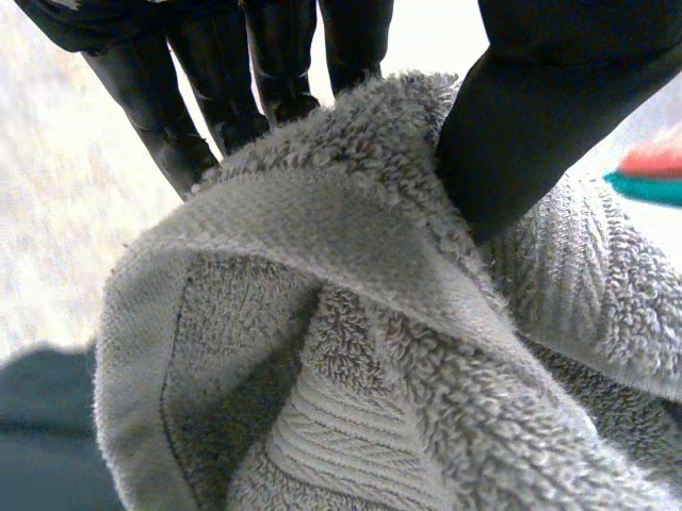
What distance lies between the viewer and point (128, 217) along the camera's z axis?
0.664 m

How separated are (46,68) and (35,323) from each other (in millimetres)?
385

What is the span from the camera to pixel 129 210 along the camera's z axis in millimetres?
661

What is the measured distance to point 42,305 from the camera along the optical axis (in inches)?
25.82

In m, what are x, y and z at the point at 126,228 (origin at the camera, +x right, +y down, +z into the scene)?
(-0.346, -0.049, 0.668)

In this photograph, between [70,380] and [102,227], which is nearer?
[70,380]

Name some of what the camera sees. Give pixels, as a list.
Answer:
- towel (374,352)

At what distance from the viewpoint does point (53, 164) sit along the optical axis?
598 millimetres

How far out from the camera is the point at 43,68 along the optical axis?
559 mm

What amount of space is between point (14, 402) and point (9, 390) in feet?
0.082

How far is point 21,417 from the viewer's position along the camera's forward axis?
31.4 cm

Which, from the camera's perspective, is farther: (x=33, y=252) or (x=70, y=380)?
(x=33, y=252)

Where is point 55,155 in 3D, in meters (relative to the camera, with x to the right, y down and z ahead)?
(-0.411, -0.149, 0.596)

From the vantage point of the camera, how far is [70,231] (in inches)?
25.02

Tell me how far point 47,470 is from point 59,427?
4.9 cm

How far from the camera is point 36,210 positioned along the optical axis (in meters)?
0.608

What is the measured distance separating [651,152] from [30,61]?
2.945 feet

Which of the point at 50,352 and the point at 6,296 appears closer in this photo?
the point at 50,352
